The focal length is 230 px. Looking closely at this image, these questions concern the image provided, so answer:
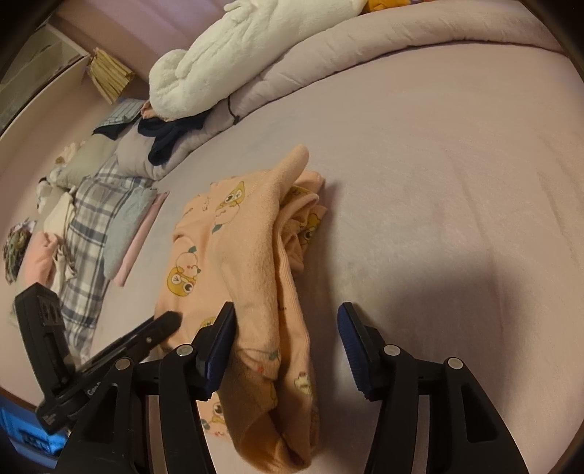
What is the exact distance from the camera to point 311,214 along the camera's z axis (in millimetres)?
152

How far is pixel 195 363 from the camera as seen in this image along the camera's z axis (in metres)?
0.070

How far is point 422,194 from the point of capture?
12.1cm

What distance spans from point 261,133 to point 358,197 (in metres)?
0.240

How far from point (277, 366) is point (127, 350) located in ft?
0.380

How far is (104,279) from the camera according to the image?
533 mm

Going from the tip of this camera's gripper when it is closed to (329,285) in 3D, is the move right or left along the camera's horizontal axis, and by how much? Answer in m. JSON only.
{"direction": "right", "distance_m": 0.021}

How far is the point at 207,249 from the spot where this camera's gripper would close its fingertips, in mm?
97

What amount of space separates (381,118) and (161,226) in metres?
0.418

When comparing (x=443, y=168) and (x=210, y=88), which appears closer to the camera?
(x=443, y=168)

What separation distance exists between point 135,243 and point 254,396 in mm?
498

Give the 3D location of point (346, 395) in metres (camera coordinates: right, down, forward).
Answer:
(0.027, 0.072, 0.094)

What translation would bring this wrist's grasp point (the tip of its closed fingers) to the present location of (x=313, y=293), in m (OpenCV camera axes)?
(0.012, -0.011, 0.006)

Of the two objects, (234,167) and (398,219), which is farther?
(234,167)

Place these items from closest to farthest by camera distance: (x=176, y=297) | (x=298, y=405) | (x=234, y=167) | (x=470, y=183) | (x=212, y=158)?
1. (x=298, y=405)
2. (x=470, y=183)
3. (x=176, y=297)
4. (x=234, y=167)
5. (x=212, y=158)

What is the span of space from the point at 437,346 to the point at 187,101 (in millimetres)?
528

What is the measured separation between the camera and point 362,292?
0.385 feet

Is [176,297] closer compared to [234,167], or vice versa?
[176,297]

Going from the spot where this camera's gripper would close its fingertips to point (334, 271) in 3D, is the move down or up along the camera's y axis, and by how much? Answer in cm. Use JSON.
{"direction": "up", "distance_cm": 2.4}

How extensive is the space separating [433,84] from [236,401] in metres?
0.312

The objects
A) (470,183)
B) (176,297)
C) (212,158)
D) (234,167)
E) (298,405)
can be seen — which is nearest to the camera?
(298,405)

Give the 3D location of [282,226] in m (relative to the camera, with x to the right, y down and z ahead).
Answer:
(-0.005, -0.013, 0.116)

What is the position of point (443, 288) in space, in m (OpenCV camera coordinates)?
(0.074, 0.018, 0.092)

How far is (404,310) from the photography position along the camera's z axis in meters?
0.099

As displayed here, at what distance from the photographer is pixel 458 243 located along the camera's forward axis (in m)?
0.096

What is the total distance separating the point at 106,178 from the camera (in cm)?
66.3

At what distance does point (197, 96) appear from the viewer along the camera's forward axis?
13.70 inches
